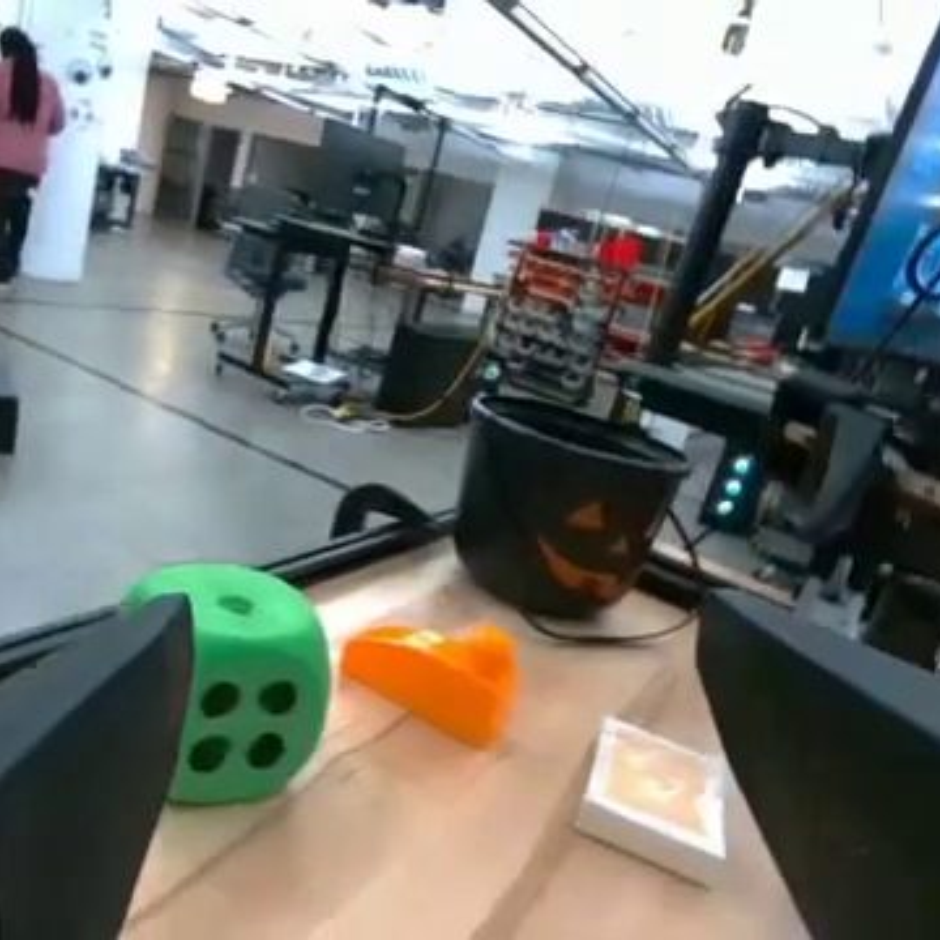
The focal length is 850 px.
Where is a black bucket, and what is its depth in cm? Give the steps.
Location: (573, 510)
Opposite edges: (460, 491), (657, 534)
Apparent span = √((657 - 460)² + (534 - 491)²) = 202 px
Physical span ≈ 14.7 cm
Distance = focal length · physical span / apparent span = 850 · 14.7 / 202 = 61.9 cm
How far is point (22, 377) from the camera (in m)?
3.705
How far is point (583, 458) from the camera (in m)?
0.579
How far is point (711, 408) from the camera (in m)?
1.204
